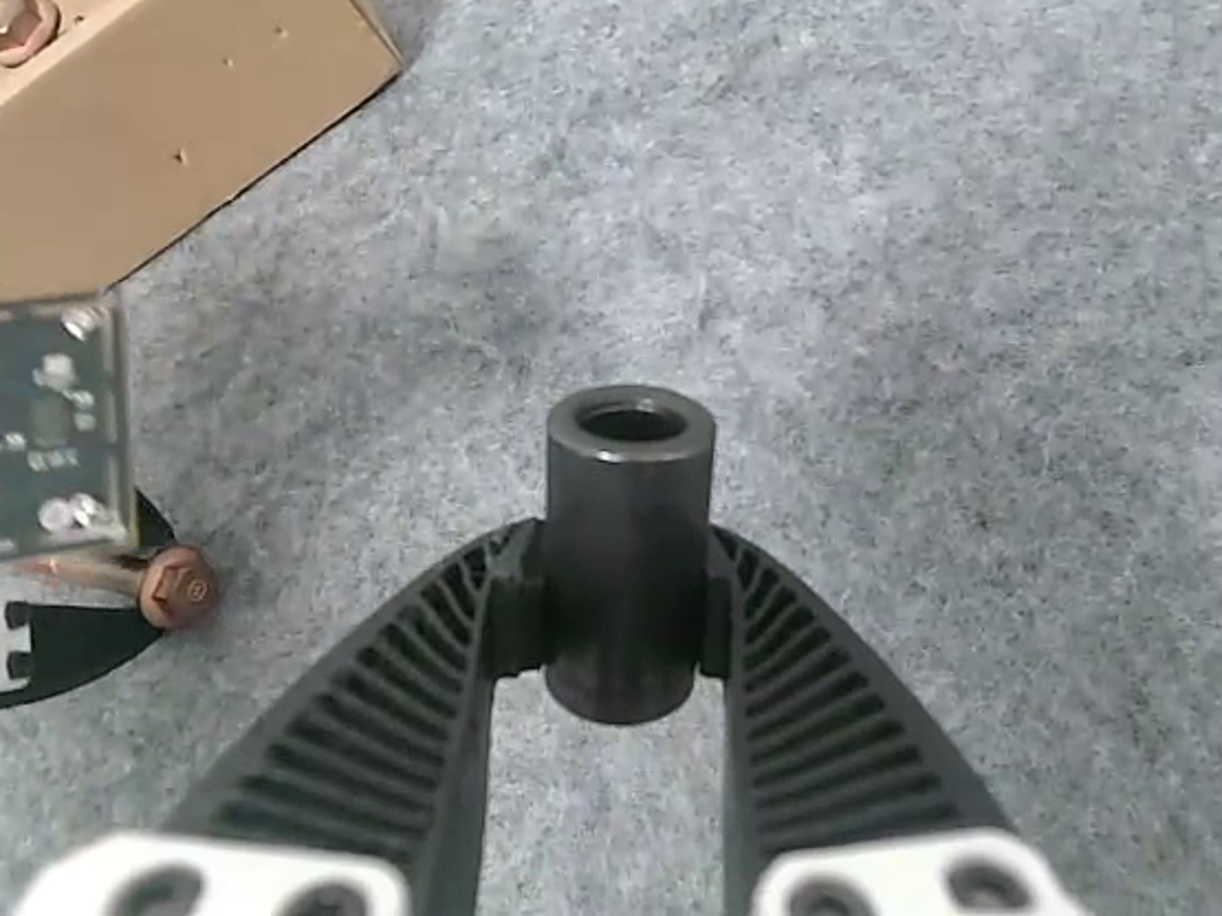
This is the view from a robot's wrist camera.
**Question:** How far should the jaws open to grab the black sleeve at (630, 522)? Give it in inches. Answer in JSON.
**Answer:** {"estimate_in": 0.8}

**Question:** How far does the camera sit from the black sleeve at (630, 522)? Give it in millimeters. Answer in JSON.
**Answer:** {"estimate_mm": 113}

